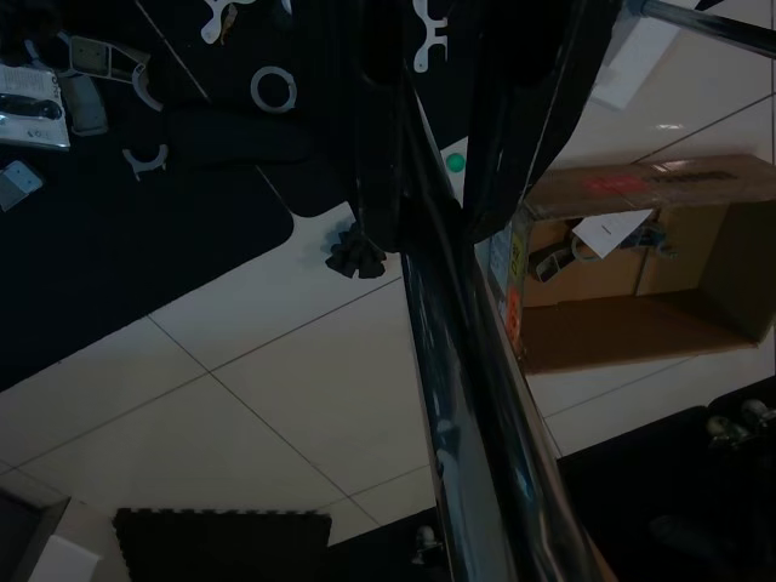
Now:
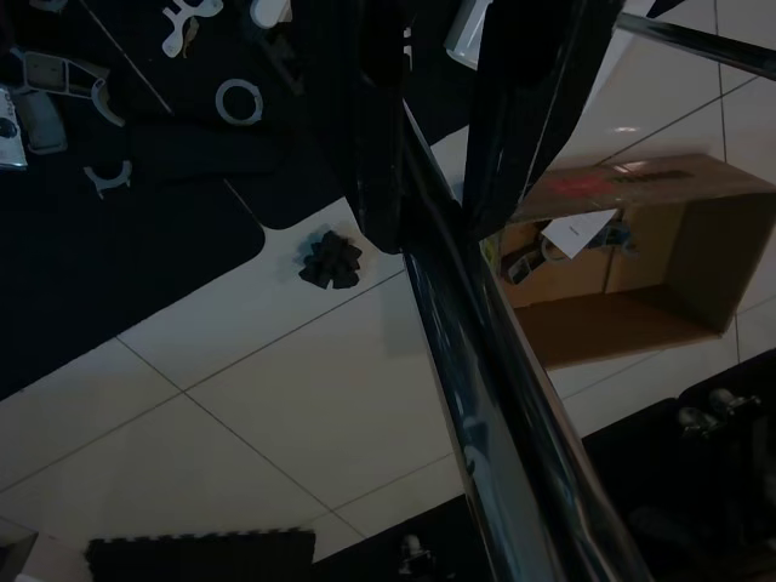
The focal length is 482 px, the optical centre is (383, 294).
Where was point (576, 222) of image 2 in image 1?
[609, 221]
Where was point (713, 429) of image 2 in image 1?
[743, 441]
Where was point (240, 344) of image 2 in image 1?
[266, 329]
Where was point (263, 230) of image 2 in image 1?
[292, 217]
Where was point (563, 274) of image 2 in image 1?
[593, 274]
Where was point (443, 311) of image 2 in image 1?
moved
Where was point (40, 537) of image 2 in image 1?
[72, 502]
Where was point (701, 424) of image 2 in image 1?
[730, 435]
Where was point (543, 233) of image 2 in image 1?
[574, 231]
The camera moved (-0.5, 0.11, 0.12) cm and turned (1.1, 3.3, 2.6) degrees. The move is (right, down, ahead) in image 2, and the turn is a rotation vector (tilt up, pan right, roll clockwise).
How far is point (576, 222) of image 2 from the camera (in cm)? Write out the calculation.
Same point in image 1: (609, 221)
Lens distortion: small
With the camera's turn undone = (609, 221) rotated by (-1.1, -3.3, -2.6) degrees = (572, 223)
Disparity in x = 572 - 576 = -4 px, too small to triangulate
Depth by eye ≈ 80.7 cm
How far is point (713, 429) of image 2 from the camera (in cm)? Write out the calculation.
Same point in image 1: (743, 441)
Lens distortion: too large to triangulate
Depth by eye ≈ 114.8 cm
